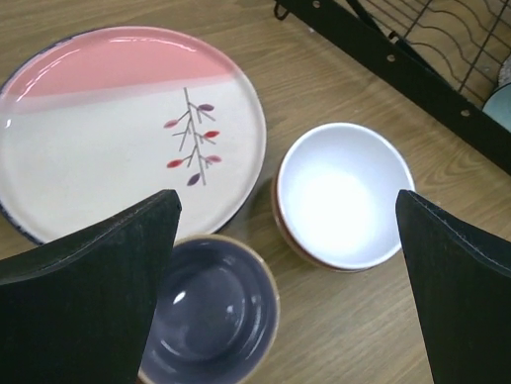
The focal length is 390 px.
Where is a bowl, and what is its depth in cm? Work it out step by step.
Location: (341, 178)
Endpoints: (326, 265), (358, 125)
Size in pixels = √((358 − 326)² + (265 − 125)²) = 144 px
Real size ≈ 11.8 cm
Distance from the camera = focal length × real size / size in pixels = 390 × 11.8 / 144 = 32.0 cm
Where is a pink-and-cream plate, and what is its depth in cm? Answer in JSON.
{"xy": [121, 114], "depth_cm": 32.0}
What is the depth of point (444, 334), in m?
0.102
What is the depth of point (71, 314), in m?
0.082
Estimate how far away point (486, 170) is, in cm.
45.0
